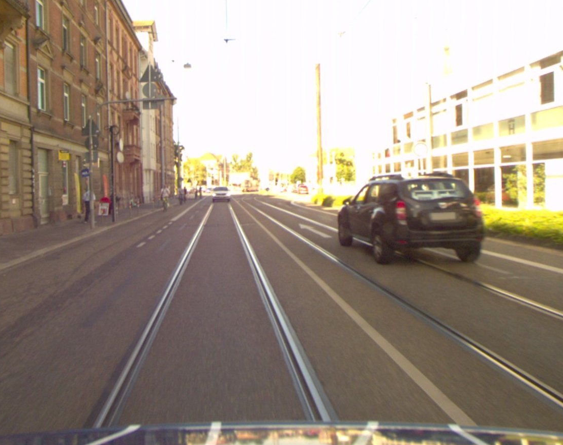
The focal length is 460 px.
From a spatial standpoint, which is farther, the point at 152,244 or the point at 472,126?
the point at 472,126

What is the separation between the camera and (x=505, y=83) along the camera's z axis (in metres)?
21.5

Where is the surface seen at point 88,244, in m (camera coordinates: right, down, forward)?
(-6.15, 0.70, 13.82)

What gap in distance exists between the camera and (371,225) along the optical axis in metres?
9.30

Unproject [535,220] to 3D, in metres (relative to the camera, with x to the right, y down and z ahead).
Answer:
(6.04, -0.09, 12.40)

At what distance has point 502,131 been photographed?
70.8 feet

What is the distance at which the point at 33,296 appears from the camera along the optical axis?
714 centimetres

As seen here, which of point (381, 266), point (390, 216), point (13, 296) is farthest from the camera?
point (381, 266)

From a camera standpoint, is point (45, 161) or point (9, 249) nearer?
point (9, 249)

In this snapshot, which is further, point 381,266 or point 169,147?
point 169,147

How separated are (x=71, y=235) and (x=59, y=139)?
251 inches

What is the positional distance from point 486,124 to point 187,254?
17055 millimetres

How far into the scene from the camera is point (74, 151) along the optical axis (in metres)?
22.1

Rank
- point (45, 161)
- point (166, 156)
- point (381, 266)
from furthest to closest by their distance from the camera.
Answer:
point (166, 156)
point (45, 161)
point (381, 266)

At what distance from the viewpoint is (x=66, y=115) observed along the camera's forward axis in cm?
2178

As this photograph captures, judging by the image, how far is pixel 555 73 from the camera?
70.7 feet

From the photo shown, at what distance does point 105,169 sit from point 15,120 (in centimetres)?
1308

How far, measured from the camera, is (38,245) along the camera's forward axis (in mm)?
12969

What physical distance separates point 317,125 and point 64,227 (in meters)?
28.8

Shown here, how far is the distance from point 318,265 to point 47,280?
17.3 feet

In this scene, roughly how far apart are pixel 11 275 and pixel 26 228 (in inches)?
333

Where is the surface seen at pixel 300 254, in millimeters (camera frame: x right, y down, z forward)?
(329, 714, 10922)

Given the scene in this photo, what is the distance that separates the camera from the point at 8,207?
15.0 meters
